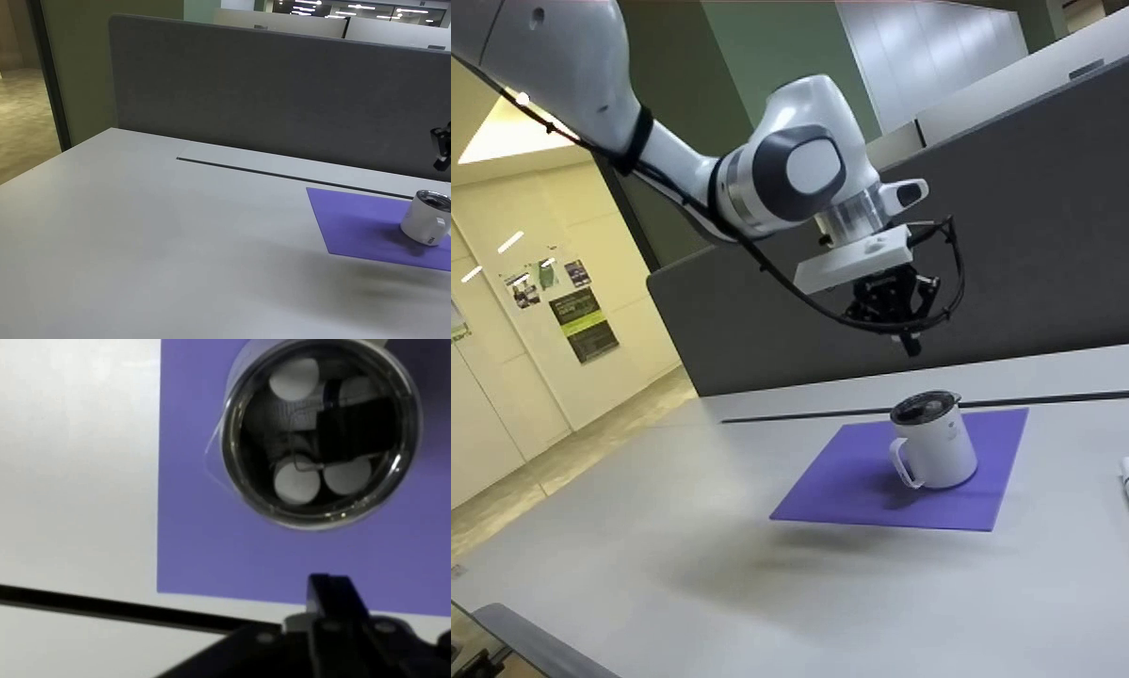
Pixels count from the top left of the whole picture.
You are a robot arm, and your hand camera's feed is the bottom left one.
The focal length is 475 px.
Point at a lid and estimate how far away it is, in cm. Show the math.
Position in the image: (269, 423)
Edges: (234, 484), (407, 373)
Apparent size = √((407 − 234)² + (484 − 373)²) = 206 px
Real size ≈ 8.4 cm
Depth = focal length × real size / apparent size = 475 × 8.4 / 206 = 19.4 cm
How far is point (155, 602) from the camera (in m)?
0.365
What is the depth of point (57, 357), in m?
0.278
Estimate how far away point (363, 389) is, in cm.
20.8
